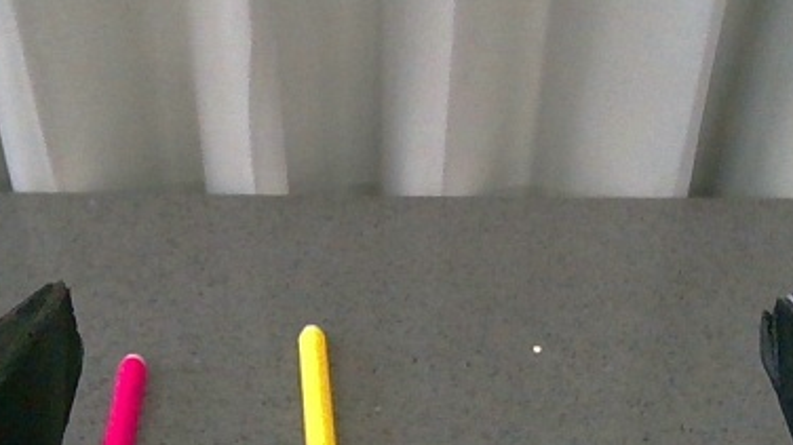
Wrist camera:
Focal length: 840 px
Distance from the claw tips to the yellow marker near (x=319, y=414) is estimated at 37 centimetres.
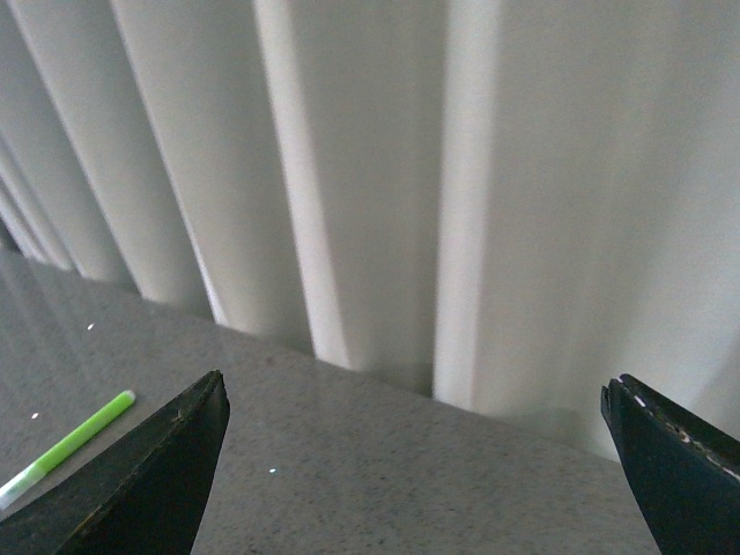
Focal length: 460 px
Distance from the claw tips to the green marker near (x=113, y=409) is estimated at 45 centimetres.
